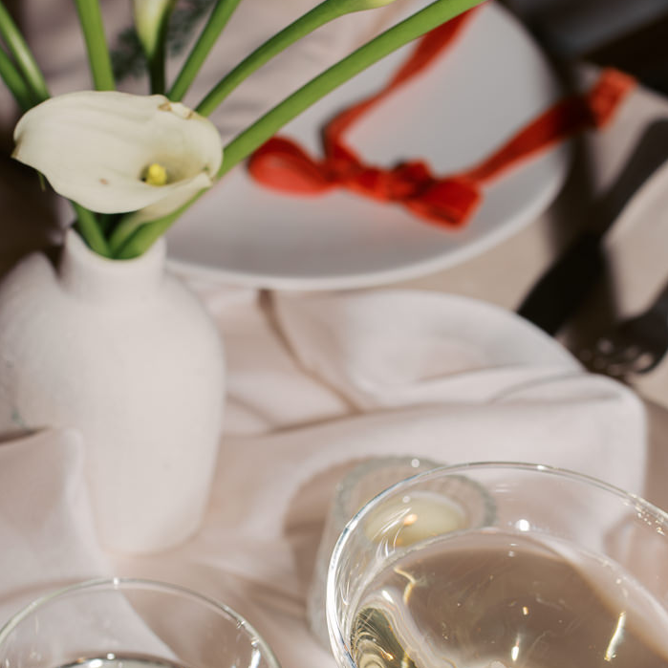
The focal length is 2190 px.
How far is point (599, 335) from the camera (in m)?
0.764
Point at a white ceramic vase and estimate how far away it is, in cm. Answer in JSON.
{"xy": [107, 383], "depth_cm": 60.3}
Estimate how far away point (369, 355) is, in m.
0.703
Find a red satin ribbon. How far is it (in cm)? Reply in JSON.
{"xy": [420, 176], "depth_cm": 77.2}
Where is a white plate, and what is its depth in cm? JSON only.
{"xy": [389, 133], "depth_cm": 80.4}
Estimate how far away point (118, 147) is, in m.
0.514
